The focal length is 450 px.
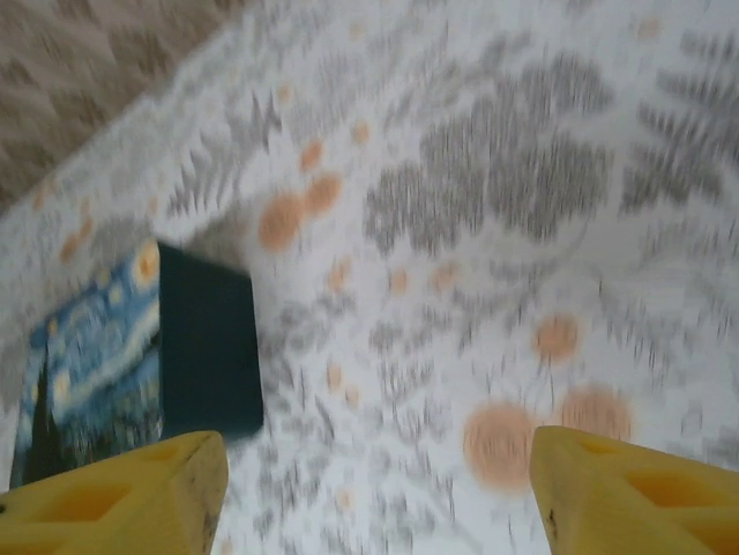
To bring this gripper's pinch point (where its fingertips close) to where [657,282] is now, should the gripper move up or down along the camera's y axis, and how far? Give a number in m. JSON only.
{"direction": "up", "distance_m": 0.033}

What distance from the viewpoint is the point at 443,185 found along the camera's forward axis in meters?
0.27

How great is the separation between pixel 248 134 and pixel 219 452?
0.35m

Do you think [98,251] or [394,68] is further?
[98,251]

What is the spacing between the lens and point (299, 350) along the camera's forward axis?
29.2 cm

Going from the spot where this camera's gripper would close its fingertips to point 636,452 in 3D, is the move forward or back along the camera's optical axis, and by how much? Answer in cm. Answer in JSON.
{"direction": "back", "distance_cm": 1.8}

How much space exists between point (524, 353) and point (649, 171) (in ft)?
0.33

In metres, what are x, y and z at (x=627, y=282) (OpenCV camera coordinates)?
(0.112, 0.002, 0.197)

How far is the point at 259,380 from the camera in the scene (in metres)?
0.30

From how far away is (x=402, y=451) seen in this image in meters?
0.23

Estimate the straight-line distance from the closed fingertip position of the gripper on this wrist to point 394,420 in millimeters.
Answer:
154

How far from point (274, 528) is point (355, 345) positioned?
4.67 inches

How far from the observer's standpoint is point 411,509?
223mm

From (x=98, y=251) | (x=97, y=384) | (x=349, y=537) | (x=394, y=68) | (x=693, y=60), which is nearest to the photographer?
(x=693, y=60)

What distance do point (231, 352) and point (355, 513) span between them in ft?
0.41

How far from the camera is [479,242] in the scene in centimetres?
24.2

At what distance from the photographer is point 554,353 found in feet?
0.68

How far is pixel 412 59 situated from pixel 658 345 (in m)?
0.23

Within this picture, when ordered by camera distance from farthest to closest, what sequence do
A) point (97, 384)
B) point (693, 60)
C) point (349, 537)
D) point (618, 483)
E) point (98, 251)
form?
point (98, 251) → point (97, 384) → point (349, 537) → point (693, 60) → point (618, 483)

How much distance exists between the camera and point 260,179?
0.37 metres

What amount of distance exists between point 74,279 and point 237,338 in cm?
33.0

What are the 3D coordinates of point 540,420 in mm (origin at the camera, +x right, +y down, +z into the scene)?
(75, 64, 201)

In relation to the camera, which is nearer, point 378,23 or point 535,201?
point 535,201

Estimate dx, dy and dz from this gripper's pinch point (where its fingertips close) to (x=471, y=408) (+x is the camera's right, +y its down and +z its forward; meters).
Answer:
(0.047, 0.029, 0.127)

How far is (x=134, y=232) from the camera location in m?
0.46

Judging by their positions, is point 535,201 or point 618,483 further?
point 535,201

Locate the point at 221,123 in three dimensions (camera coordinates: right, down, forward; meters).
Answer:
(-0.144, -0.146, 0.425)
